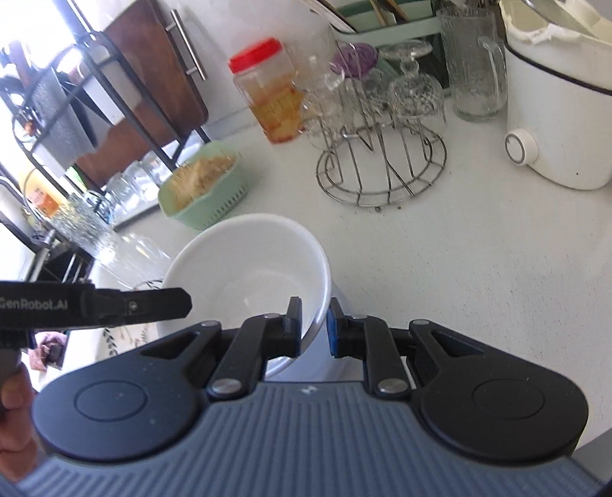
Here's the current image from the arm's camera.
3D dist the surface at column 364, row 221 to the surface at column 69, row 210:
521 millimeters
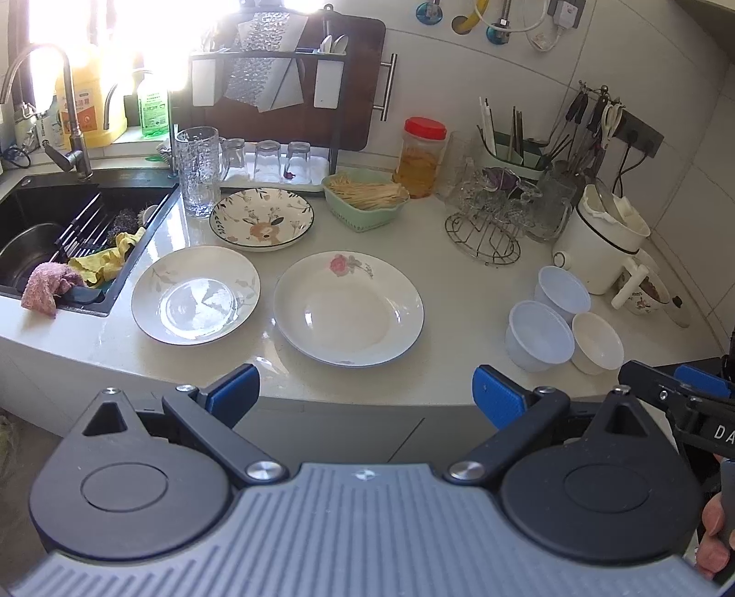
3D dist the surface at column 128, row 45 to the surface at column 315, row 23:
580 millimeters
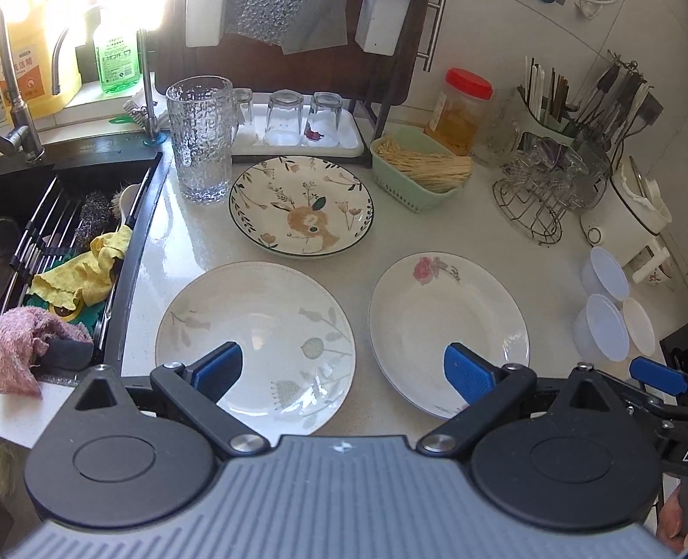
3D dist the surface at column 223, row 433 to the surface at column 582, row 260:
672 millimeters
